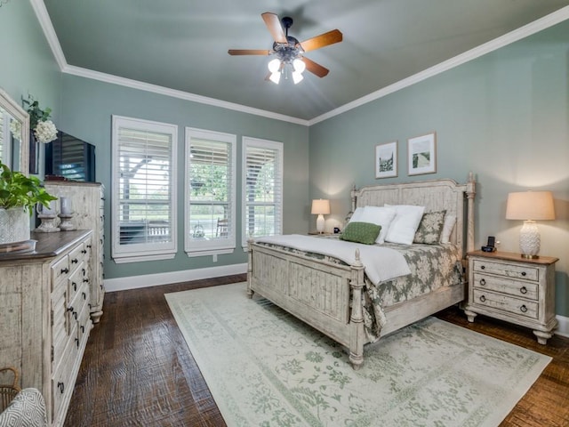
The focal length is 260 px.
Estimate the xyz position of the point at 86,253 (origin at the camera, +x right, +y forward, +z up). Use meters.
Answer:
(-1.74, 2.32, -0.35)

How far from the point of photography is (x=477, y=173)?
310 cm

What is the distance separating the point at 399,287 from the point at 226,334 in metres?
1.64

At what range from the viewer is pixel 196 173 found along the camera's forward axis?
4371 mm

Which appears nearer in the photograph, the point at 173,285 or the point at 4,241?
the point at 4,241

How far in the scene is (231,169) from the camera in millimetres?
4676

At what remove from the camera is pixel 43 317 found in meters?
1.25

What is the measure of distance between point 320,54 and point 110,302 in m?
3.99

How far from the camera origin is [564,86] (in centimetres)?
251

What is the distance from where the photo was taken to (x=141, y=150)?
3.93m

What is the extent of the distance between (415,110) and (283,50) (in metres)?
2.18

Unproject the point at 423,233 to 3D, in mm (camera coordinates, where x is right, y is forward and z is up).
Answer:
(1646, 3129, -237)

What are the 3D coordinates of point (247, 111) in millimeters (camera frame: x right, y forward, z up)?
(-675, 4836, 1861)

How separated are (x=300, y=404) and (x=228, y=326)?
4.08 ft

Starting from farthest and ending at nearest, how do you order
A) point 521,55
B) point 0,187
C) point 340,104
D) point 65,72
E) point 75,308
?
point 340,104, point 65,72, point 521,55, point 75,308, point 0,187

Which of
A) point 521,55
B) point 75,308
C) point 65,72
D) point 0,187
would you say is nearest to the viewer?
point 0,187

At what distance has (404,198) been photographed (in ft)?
12.2

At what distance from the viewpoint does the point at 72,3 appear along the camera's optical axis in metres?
2.37

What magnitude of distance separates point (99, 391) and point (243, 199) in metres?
3.42

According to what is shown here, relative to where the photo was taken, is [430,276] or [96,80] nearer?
[430,276]

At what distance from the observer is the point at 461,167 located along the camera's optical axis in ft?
10.6

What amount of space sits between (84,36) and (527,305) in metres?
5.13
